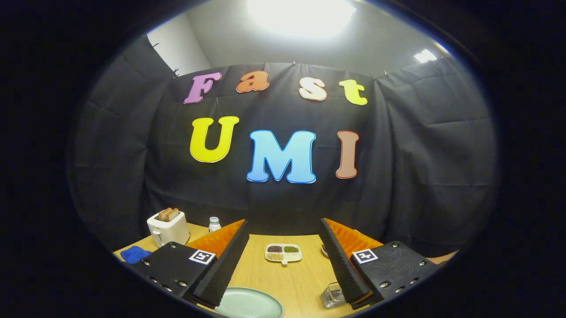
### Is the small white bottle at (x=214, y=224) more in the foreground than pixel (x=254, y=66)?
Yes.

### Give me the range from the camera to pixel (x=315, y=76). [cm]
67.1 centimetres.

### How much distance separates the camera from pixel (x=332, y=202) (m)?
0.703 metres.

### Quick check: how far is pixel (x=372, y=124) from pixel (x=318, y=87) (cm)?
38.7 centimetres.

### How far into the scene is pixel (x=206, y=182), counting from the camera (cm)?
66.3 centimetres.

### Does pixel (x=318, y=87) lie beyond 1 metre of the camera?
No.

